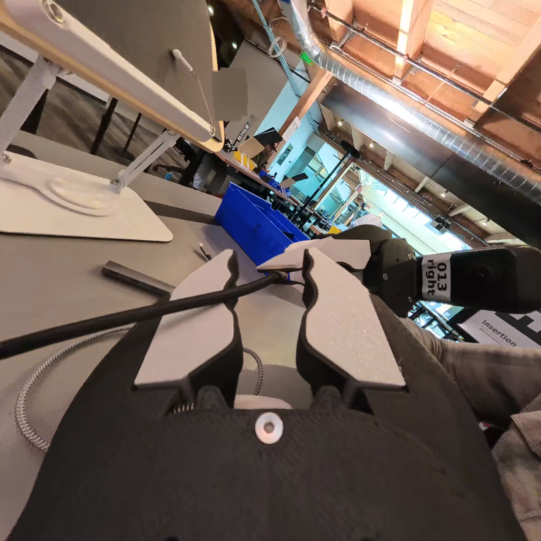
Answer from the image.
**Tell me how far into the scene the blue bin seen at (252, 225) sits, measured from the camera.
a. 535 mm
b. 779 mm**
a

**Distance, the grey hub seen at (132, 278) to the blue bin seen at (252, 225)?
a. 327 mm
b. 94 mm
c. 609 mm
d. 175 mm**
a

**Along the viewing direction, how far away is the tilted board seen at (140, 44)?
a. 56 mm
b. 239 mm
c. 116 mm
d. 27 mm**
b

**How far away from the viewer does the grey hub seen at (132, 278) sit?
a. 488 mm
b. 249 mm**
b

**Looking at this photo, what's the depth of the surface at (179, 34)?
a. 300 mm
b. 171 mm**
a

**What depth would a depth sensor at the camera report for the grey table seen at (58, 292)?
a. 139 mm
b. 198 mm**
b

